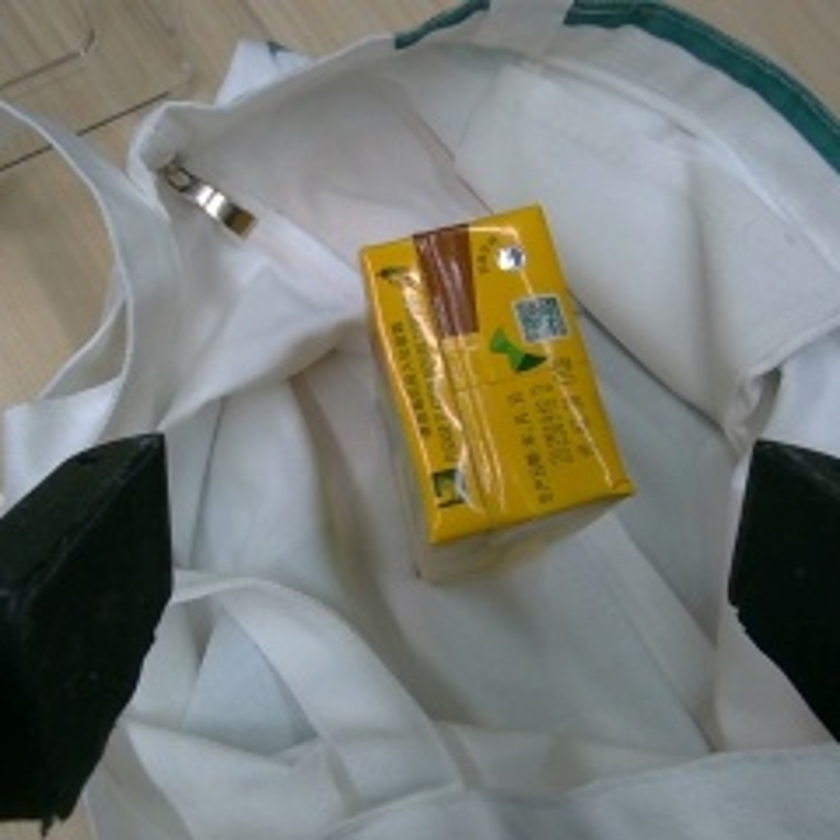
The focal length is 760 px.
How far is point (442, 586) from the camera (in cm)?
24.1
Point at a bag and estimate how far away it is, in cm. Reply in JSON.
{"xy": [761, 264], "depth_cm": 21.8}
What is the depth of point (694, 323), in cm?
23.8
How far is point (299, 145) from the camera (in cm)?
26.5
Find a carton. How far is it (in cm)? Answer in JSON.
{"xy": [495, 390], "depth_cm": 14.8}
